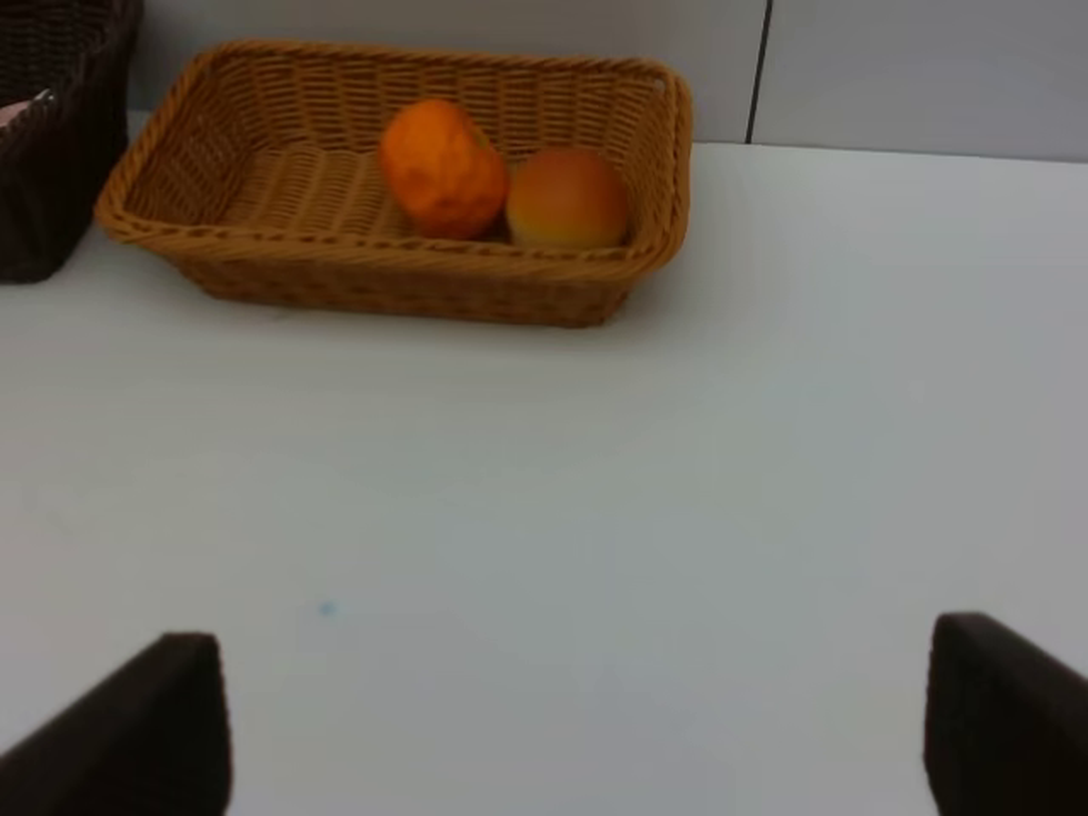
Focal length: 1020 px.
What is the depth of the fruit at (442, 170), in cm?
50.3
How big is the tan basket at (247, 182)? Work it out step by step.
Actual span ≈ 27.4 cm
Edge pixels: (116, 168), (687, 197)
Apparent span = √((687 - 116)² + (197 - 168)²) = 572 px
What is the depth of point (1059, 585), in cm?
39.3
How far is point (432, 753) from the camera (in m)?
0.353
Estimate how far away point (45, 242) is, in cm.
52.0
